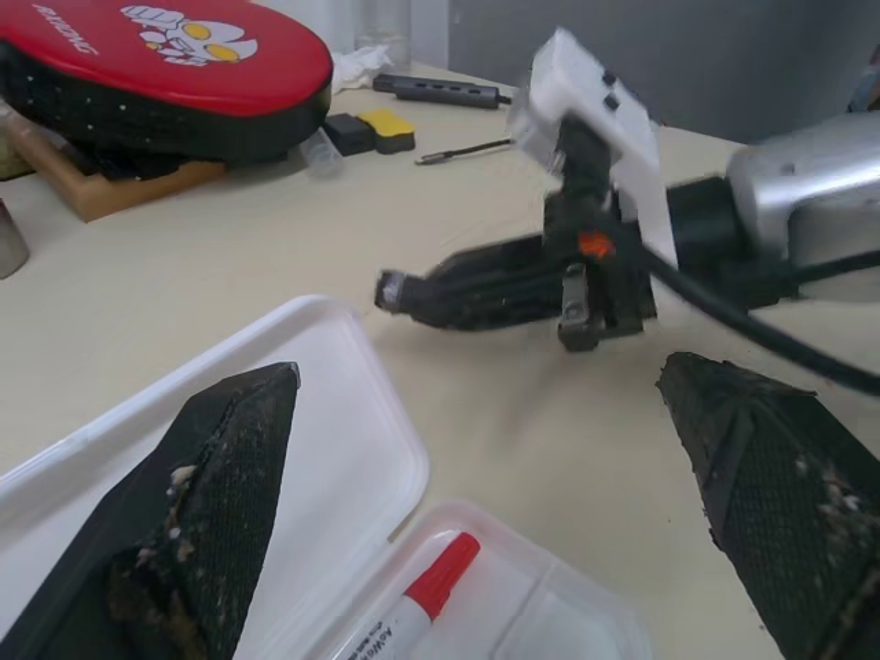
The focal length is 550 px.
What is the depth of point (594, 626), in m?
0.192
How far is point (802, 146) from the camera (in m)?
0.180
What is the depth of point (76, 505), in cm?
13.4
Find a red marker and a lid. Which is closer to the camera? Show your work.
Red marker: pixel (399, 631), depth ≈ 18.7 cm
Lid: pixel (234, 58), depth ≈ 43.4 cm
Comparison: 18.7 < 43.4
Closer to the camera: red marker
